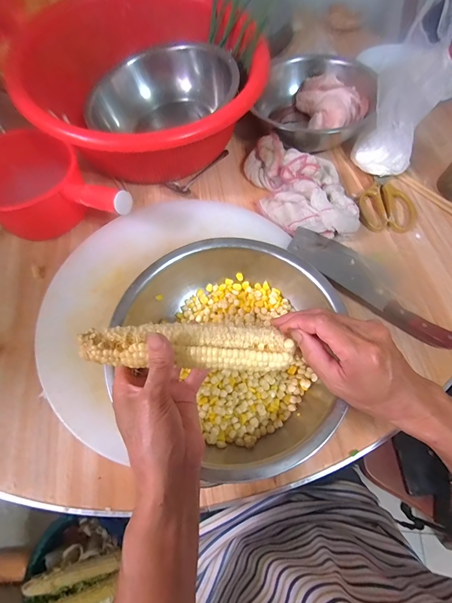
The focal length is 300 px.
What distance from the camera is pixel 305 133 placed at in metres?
0.563

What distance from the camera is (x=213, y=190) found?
59.2cm

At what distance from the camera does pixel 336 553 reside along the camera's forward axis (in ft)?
1.078

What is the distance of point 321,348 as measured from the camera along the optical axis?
11.03 inches

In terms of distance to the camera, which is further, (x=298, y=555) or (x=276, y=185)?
(x=276, y=185)

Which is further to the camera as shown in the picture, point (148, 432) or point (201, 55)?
point (201, 55)

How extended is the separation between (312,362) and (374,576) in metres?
0.229

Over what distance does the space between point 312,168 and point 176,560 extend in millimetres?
559

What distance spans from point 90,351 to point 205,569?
360 millimetres

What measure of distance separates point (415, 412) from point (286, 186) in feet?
1.410

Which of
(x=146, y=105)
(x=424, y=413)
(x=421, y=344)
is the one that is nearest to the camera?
(x=424, y=413)

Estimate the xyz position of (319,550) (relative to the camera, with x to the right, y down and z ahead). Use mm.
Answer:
(101, 271, 328)

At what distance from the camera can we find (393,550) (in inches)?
14.78

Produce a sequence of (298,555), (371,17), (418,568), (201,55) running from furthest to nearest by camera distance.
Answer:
(371,17) > (201,55) > (418,568) > (298,555)

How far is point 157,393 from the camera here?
0.840 ft

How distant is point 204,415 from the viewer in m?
0.370

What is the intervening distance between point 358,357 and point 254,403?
0.161 m

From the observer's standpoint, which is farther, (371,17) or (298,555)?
(371,17)

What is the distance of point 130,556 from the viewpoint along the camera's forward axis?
0.787ft

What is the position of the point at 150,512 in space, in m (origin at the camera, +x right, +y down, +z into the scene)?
(-0.060, 0.167, 0.239)

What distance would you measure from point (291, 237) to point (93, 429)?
40.4 centimetres

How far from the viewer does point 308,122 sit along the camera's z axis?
0.663m

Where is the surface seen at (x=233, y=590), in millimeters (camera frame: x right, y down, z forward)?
(9, 329, 345)
